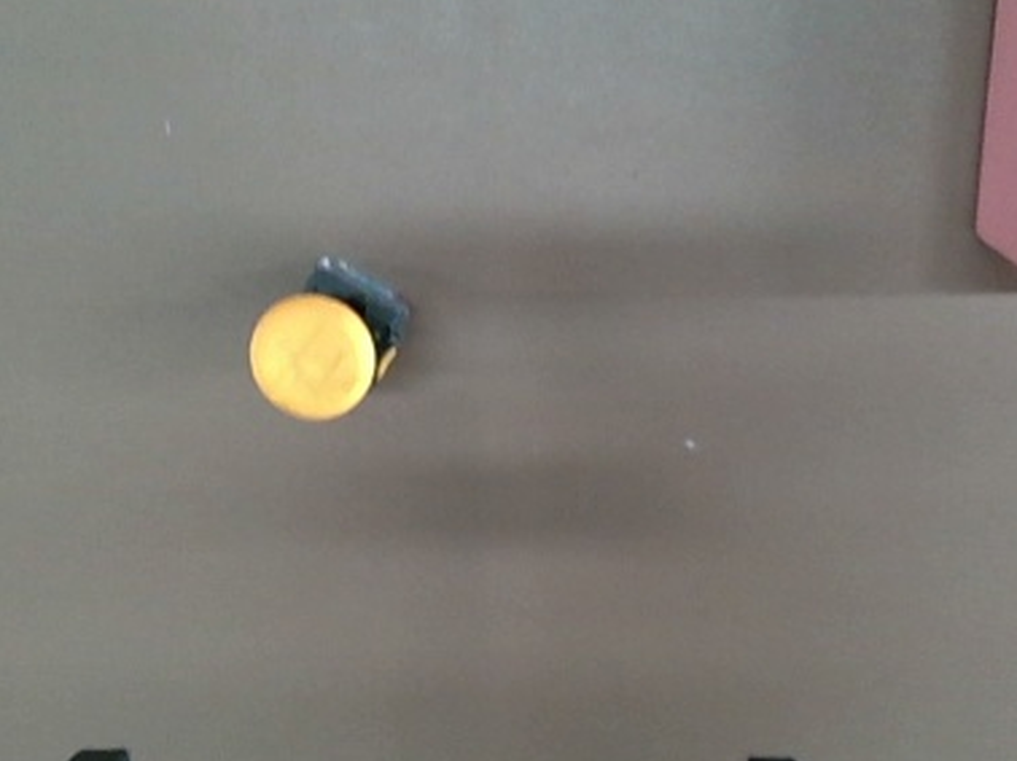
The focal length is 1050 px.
is the yellow button thinner than 9.1 centimeters across
yes
distance camera the yellow button
Answer in centimetres. Number only.
31.9
